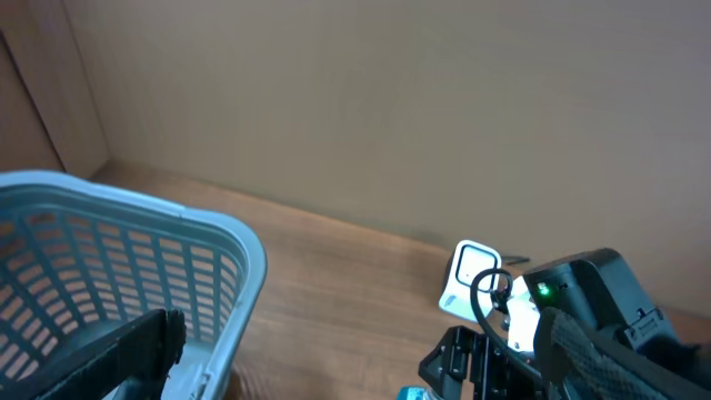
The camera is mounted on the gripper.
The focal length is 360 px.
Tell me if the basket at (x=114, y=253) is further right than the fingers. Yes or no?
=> No.
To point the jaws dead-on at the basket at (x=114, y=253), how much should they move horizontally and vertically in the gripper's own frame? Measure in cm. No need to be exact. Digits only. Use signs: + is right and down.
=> -28, 17
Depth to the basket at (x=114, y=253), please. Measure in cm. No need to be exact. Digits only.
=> 42
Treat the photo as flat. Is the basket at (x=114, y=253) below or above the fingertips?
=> Above.
